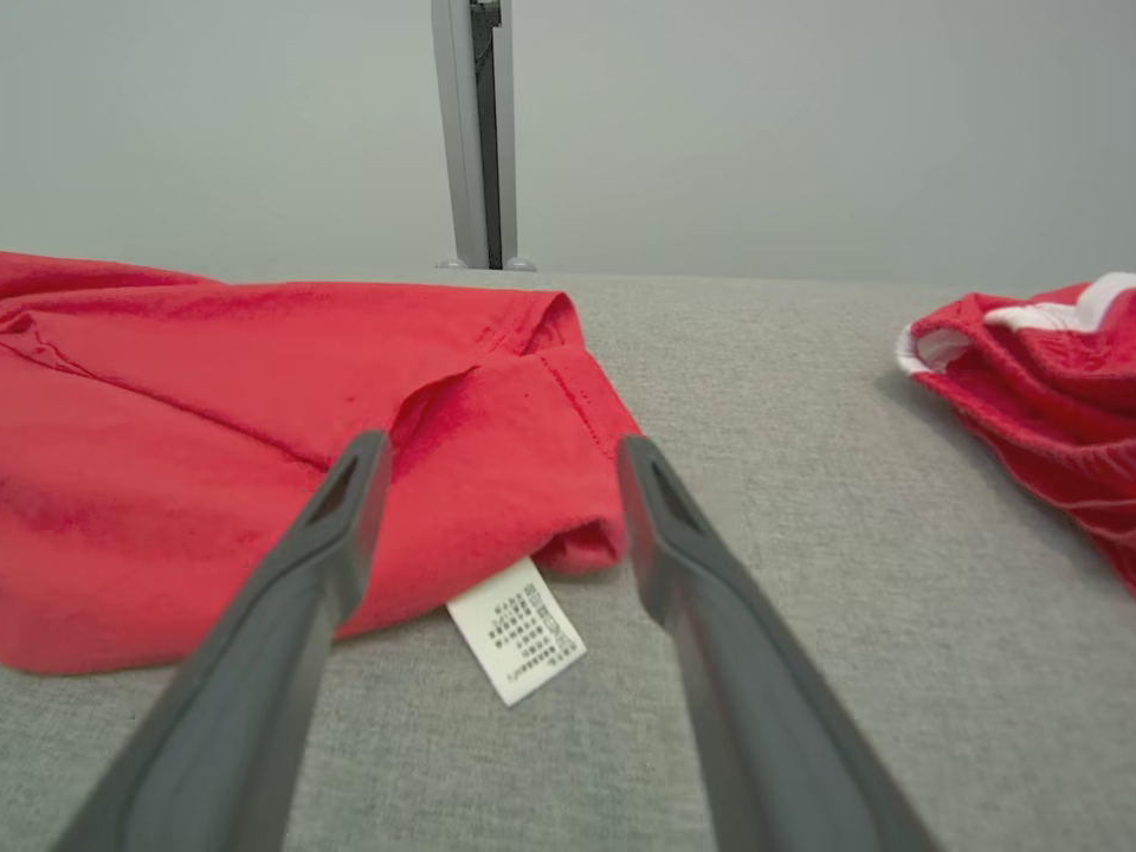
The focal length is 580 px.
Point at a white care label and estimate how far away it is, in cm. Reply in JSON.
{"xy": [516, 630], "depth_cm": 15.0}
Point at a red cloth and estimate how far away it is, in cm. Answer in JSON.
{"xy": [228, 402], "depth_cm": 20.6}
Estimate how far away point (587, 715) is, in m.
0.136
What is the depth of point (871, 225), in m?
0.581
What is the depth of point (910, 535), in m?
0.175
